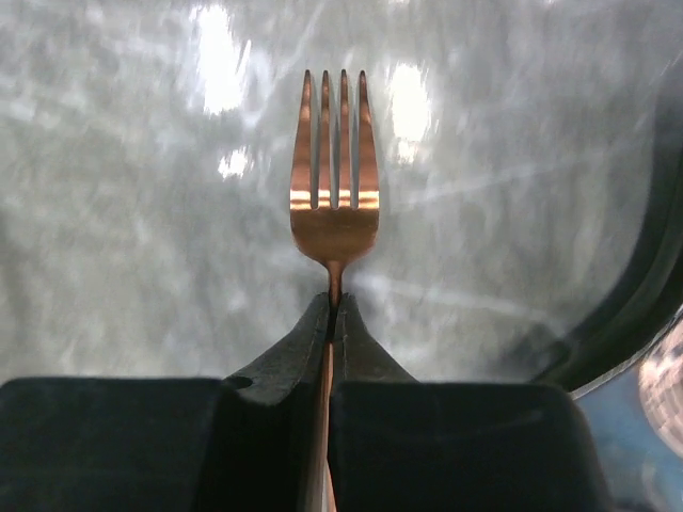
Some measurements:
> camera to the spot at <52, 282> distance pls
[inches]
Roughly 6 inches from the viewpoint.
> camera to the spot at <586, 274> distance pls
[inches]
Roughly 6 inches from the viewpoint.
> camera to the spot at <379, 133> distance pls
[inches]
Roughly 6 inches from the viewpoint.
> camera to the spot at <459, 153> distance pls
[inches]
Roughly 6 inches from the viewpoint.
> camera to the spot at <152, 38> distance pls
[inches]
Roughly 5 inches from the viewpoint.
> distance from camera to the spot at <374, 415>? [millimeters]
It's roughly 32 millimeters from the lens.
